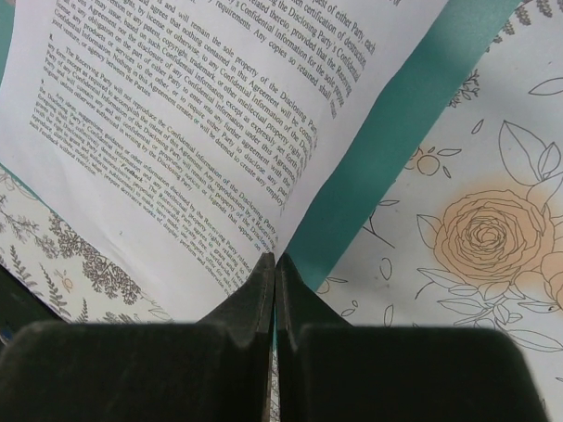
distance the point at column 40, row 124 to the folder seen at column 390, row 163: 8 inches
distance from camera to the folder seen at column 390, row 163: 6 inches
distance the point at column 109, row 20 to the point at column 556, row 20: 7 inches
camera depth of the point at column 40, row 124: 9 inches
